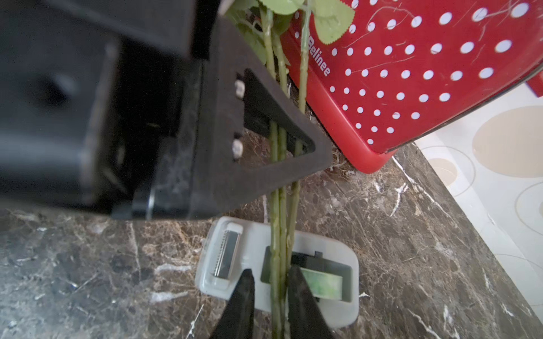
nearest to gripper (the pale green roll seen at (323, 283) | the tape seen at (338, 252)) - the pale green roll
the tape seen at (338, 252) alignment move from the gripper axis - 51 millimetres to the right, then 30 millimetres down
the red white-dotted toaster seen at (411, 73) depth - 157 millimetres
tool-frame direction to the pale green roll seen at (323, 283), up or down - down
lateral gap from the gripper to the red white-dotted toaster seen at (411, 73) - 116 millimetres to the right
